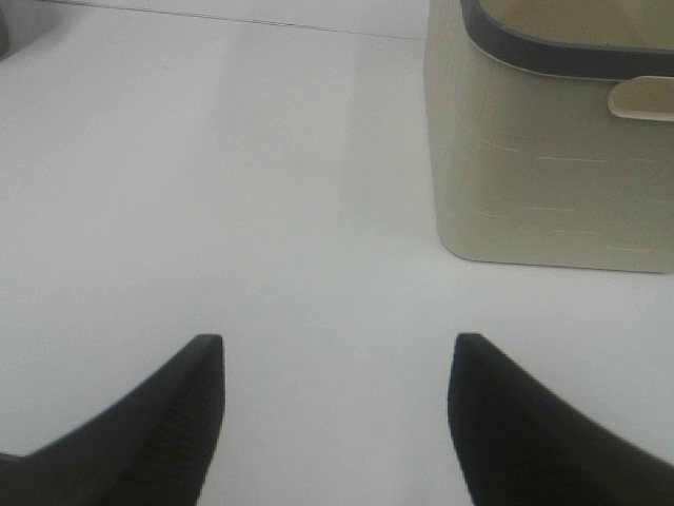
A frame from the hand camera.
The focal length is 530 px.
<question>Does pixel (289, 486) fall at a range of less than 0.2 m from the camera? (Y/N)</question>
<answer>N.</answer>
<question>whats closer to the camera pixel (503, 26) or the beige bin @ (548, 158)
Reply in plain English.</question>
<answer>Between pixel (503, 26) and the beige bin @ (548, 158), the one closer to the camera is pixel (503, 26).</answer>
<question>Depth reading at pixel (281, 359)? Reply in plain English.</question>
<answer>Pixel (281, 359) is at a depth of 0.387 m.</answer>
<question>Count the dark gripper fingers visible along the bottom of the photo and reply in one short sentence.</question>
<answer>There are two dark gripper fingers.</answer>
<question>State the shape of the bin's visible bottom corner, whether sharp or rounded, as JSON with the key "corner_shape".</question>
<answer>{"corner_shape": "rounded"}</answer>
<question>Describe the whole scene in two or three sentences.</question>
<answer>A pale, mostly empty surface fills much of the view, with part of a beige bin with a dark band around its rim at the upper right. Dark gripper fingers reach in from the bottom corners, and a bit of something dark is cut off at the upper left edge.</answer>
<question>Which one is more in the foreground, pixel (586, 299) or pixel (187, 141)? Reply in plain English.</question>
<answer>Of pixel (586, 299) and pixel (187, 141), the lower depth value goes to pixel (586, 299).</answer>
